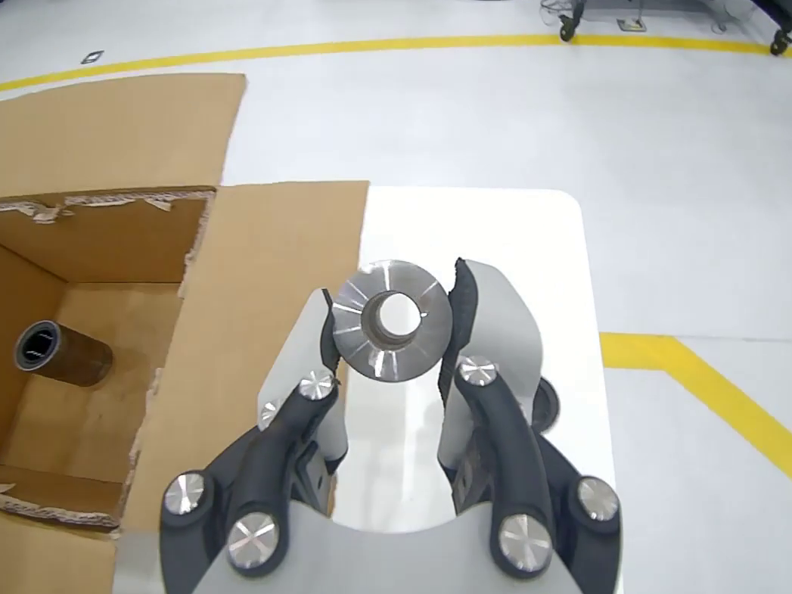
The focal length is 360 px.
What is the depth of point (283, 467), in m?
0.07
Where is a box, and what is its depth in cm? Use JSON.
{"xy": [89, 211], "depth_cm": 30.1}
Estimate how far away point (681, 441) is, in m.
0.81
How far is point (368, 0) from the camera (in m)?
1.93
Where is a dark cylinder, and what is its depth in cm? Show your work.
Pixel: (49, 349)
Edge pixels: (55, 379), (72, 329)
Size in the image = sqrt((72 - 55)**2 + (379 - 329)**2) = 53 px
Physical size ~ 5.1 cm
Depth = focal length * physical size / size in the image = 360 * 5.1 / 53 = 34.6 cm
